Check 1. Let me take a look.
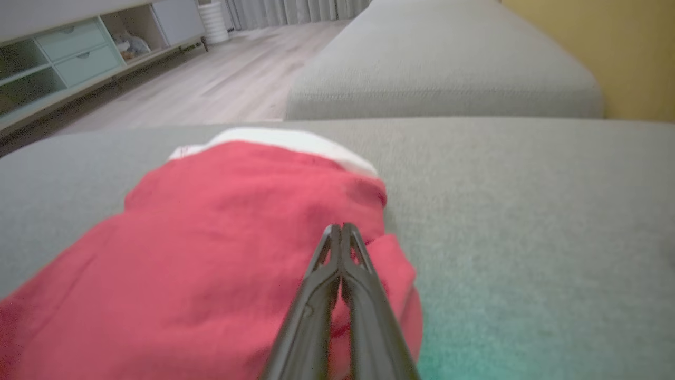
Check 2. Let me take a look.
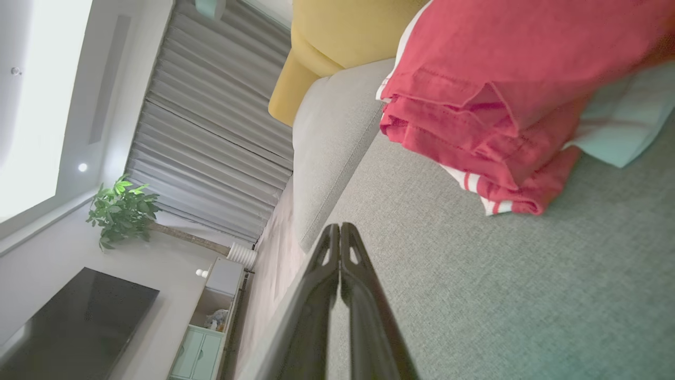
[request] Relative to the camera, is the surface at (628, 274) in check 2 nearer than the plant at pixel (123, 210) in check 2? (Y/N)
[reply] Y
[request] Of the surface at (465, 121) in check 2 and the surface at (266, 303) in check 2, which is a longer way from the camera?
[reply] the surface at (266, 303) in check 2
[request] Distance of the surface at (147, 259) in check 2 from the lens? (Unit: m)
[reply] 2.90 m
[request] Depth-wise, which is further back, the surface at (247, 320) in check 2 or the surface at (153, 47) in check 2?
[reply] the surface at (153, 47) in check 2
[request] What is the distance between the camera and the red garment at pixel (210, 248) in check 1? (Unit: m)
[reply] 0.10 m
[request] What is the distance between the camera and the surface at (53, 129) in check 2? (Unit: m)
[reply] 2.28 m
